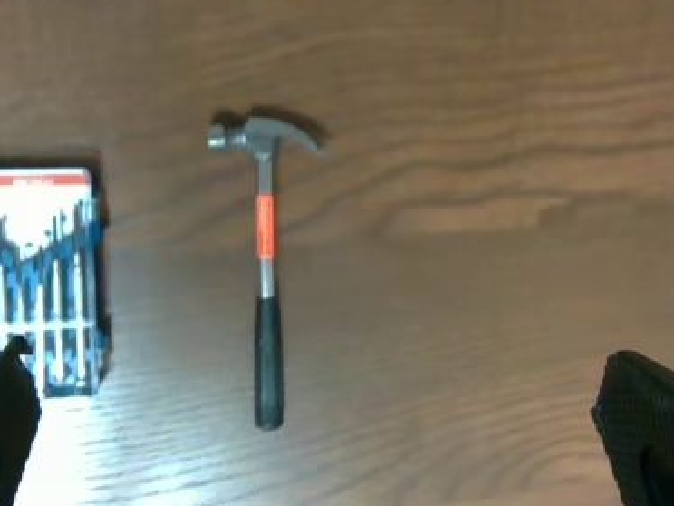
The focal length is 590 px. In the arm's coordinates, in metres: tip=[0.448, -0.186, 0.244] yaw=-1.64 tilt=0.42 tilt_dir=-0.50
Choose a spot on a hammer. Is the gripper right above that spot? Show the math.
Hammer: at (263, 131)
Going straight down, the gripper lands at: (236, 221)
Gap right in the image ≈ 0.014 m
Gap up in the image ≈ 0.052 m
Image right, in the arm's axes = (cos(yaw), sin(yaw)) = (cos(-1.64), sin(-1.64)) = (-0.069, -0.998)
Image up, in the arm's axes = (-sin(yaw), cos(yaw)) = (0.998, -0.069)
Move = gap right · image right + gap up · image up = 0.014 · (-0.069, -0.998) + 0.052 · (0.998, -0.069) = (0.051, -0.018) m
Target = tip + move = (0.448, -0.186) + (0.051, -0.018) = (0.499, -0.204) m
Distance to move = √(0.051² + (-0.018)²) = 0.054 m
Lined up (within 0.02 m)? 0.054 ≥ 0.02, so no
